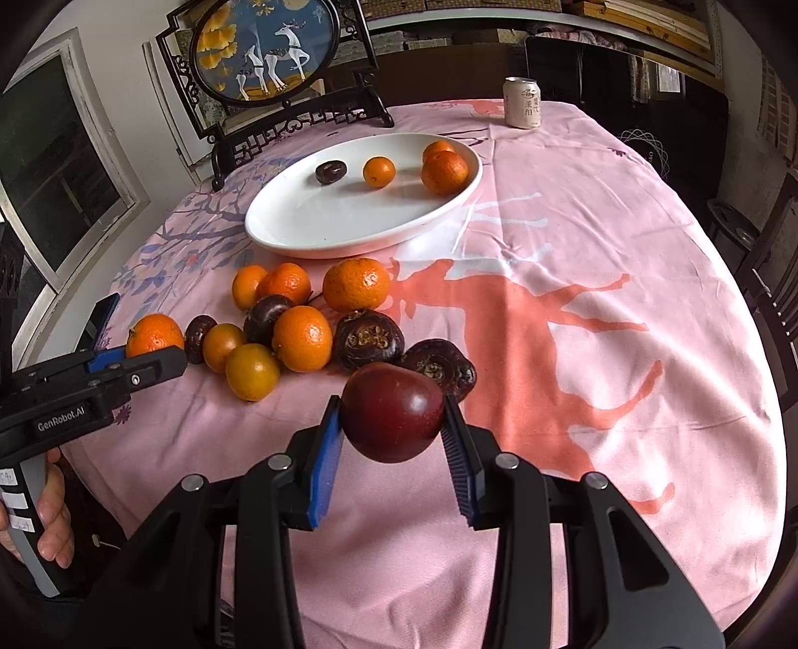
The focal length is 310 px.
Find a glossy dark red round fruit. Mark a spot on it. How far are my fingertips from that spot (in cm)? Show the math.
Where the fingertips would meet: at (397, 410), depth ≈ 12.9 cm
Glossy dark red round fruit: at (393, 412), depth ≈ 9.9 cm
Forward = object depth - fingertip depth = 9.9 - 12.9 = -3.0 cm
Right of the fingertips ≈ -0.2 cm
Down from the fingertips ≈ -0.8 cm
Straight-line distance = √(forward² + right² + down²) = √((-3.0)² + (-0.2)² + (-0.8)²) = 3.1 cm
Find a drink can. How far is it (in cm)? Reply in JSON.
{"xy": [521, 103], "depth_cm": 36.9}
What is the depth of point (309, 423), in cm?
17.1
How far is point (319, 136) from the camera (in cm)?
54.8
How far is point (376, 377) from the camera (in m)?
0.106
